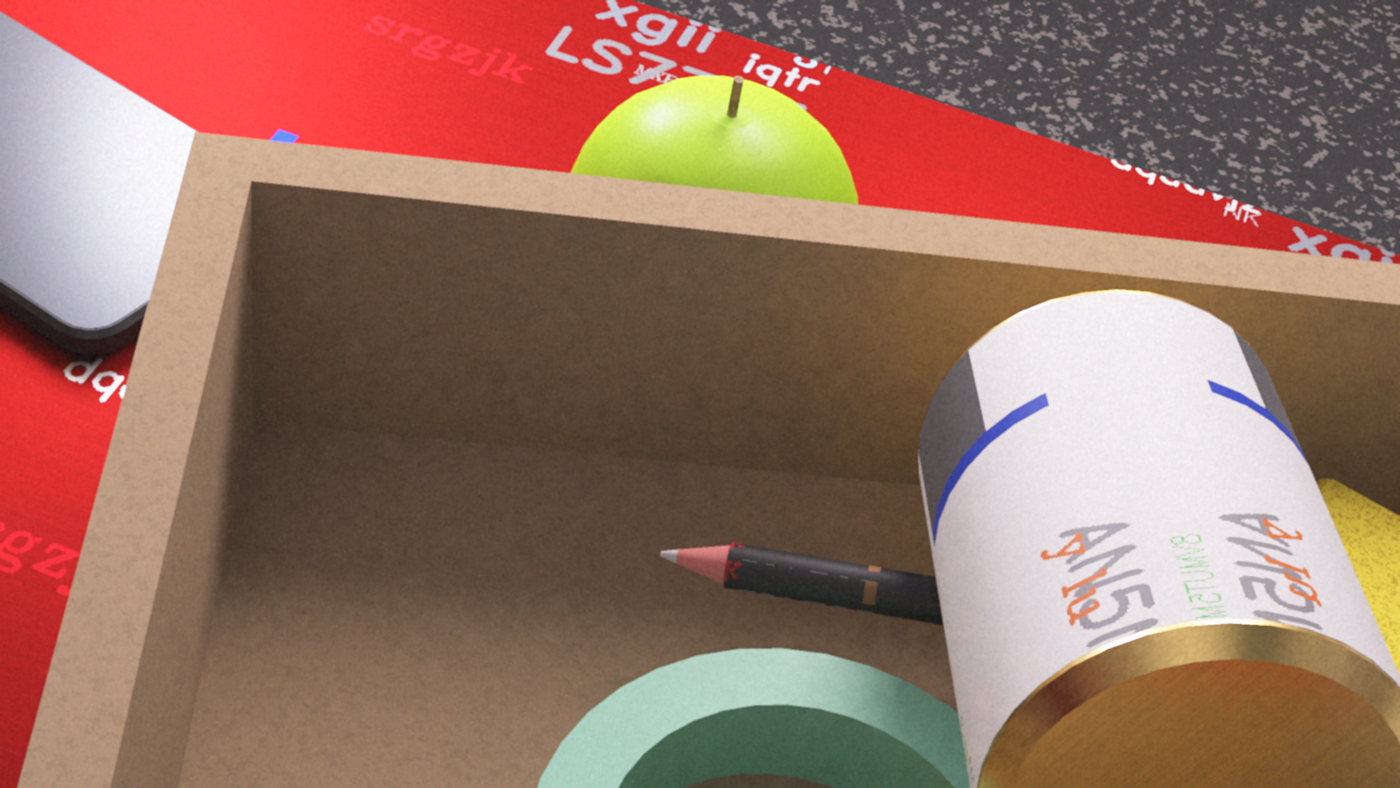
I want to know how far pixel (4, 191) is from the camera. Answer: 520mm
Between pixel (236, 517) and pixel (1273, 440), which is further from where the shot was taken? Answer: pixel (236, 517)
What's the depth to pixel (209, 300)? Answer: 408mm
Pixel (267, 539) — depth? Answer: 461mm
